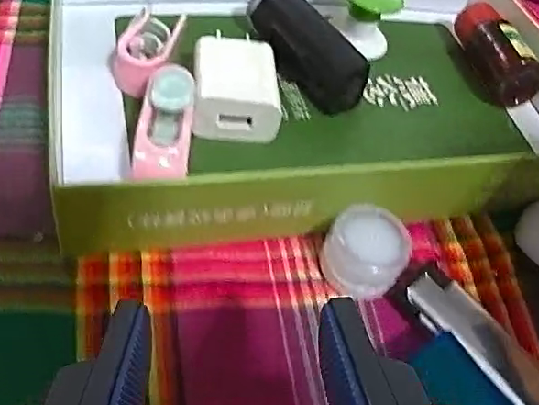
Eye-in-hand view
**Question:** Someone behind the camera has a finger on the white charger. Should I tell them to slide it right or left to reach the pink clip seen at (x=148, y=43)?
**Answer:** left

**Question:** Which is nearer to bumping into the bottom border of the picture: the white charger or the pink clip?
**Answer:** the white charger

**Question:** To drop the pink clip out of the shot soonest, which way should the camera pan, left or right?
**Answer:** right

